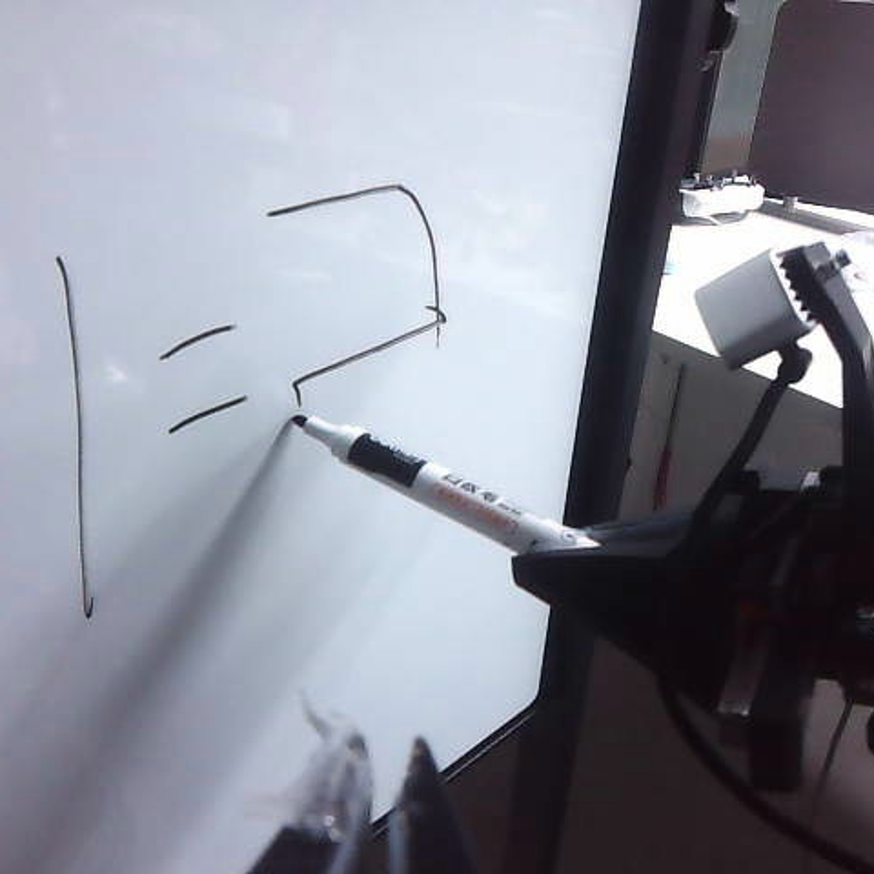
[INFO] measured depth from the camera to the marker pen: 29 centimeters
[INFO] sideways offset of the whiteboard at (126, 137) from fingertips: 9 centimeters left
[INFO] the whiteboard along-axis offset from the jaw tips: 19 centimeters
